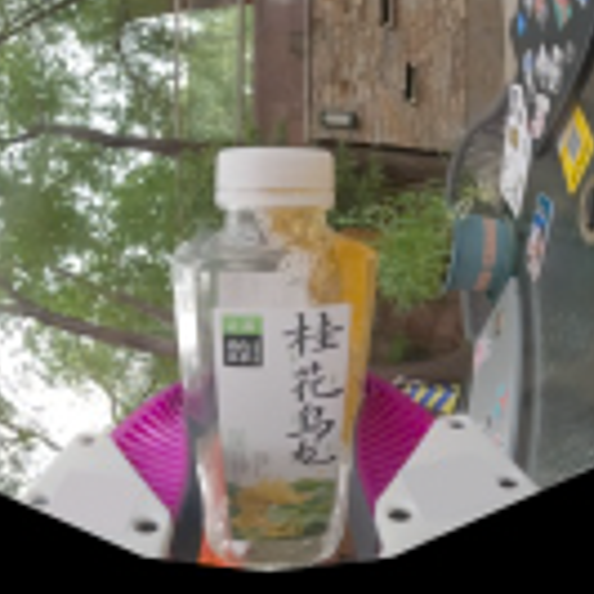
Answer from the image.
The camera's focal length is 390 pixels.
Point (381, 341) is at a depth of 339 cm.
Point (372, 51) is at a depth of 272 cm.
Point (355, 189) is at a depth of 294 cm.
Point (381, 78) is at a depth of 280 cm.
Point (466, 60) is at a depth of 253 cm.
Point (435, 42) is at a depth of 253 cm.
